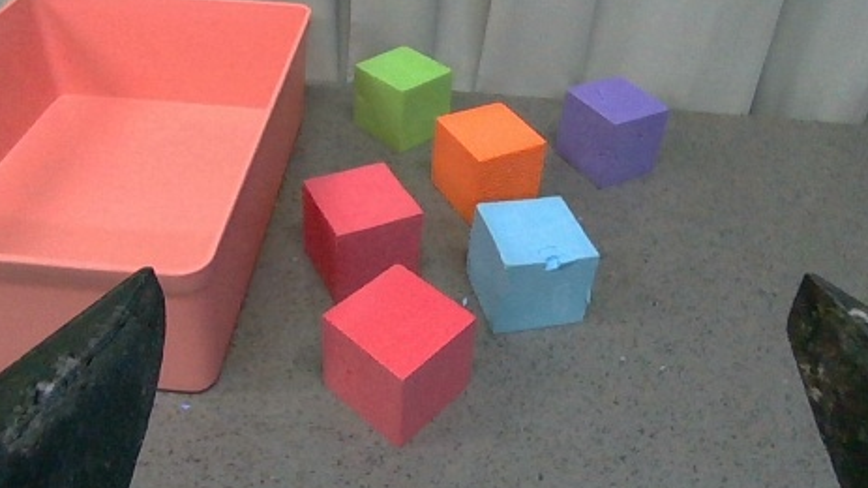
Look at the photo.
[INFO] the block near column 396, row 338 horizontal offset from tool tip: Left: 0.4 in
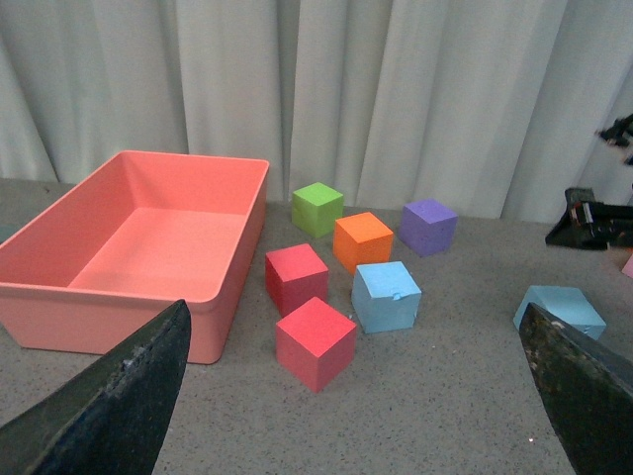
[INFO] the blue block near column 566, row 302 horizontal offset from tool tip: Right: 10.7 in
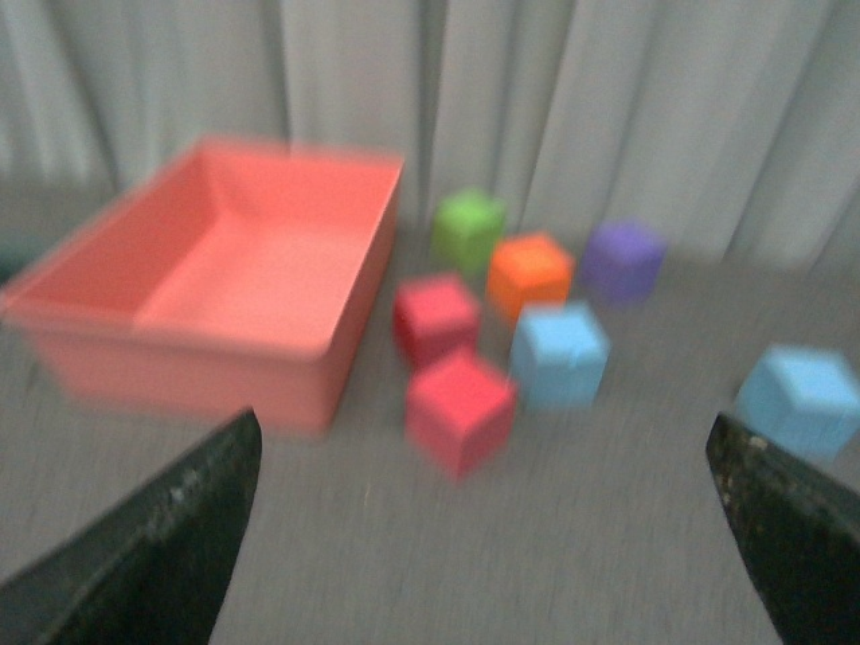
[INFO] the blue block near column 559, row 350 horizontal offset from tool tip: Right: 3.8 in
